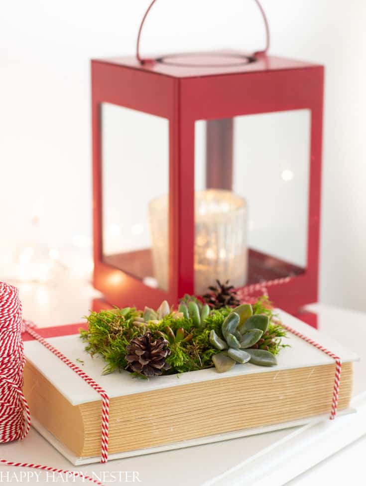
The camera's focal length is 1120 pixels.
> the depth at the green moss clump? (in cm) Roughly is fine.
It's roughly 84 centimeters from the lens.
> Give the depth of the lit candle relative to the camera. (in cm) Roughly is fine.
Looks like 103 centimeters.
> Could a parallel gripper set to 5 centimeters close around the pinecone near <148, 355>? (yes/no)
Yes.
